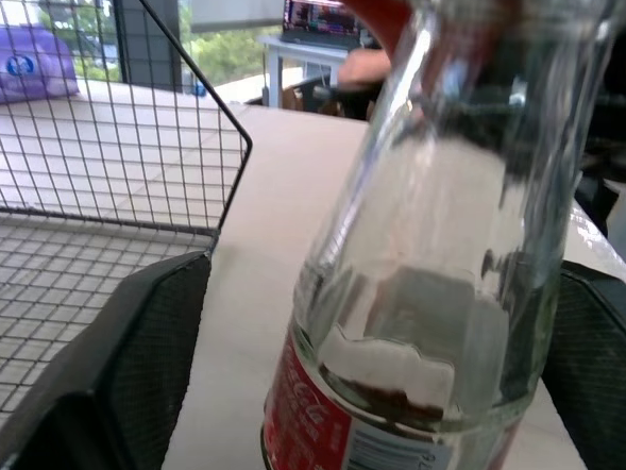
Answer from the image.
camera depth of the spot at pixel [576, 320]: 71 millimeters
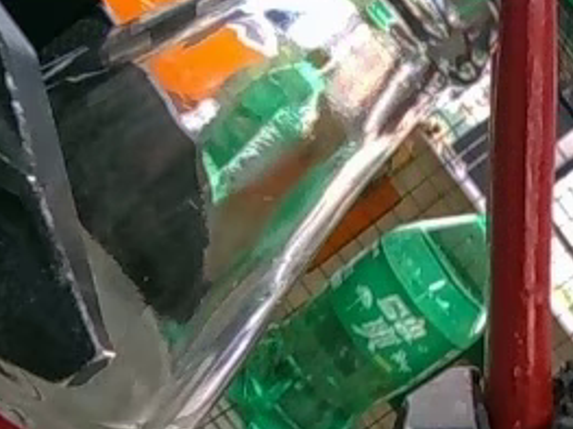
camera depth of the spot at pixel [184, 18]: 114 millimeters
